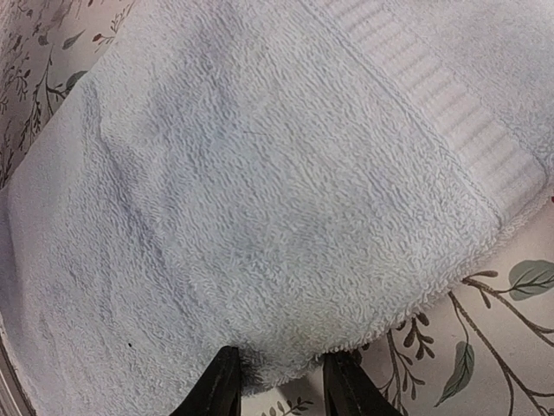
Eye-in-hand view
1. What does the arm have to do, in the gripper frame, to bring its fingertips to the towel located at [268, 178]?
Left 0.4cm, up 5.6cm and forward 2.5cm.
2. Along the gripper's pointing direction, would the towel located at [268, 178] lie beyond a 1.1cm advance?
Yep.
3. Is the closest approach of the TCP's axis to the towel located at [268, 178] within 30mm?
Nope.
